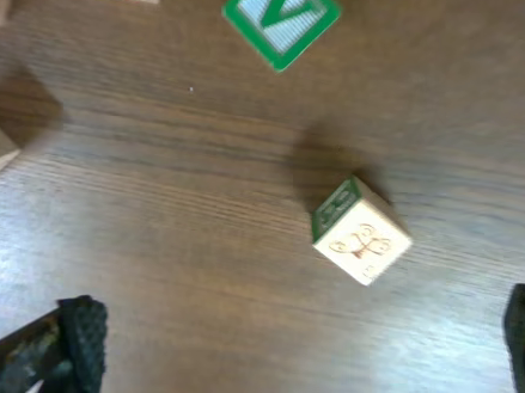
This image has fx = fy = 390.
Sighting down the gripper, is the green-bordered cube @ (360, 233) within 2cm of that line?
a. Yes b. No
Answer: b
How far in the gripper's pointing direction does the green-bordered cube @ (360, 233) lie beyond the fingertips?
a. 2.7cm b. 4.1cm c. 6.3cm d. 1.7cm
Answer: c
